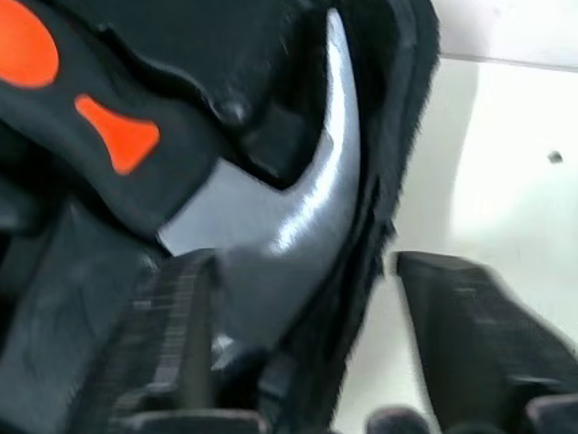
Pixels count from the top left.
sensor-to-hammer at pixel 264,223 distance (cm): 11.9
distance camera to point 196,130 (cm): 12.7
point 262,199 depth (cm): 12.1
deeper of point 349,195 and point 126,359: point 349,195
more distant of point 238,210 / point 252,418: point 238,210
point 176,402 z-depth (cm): 6.4
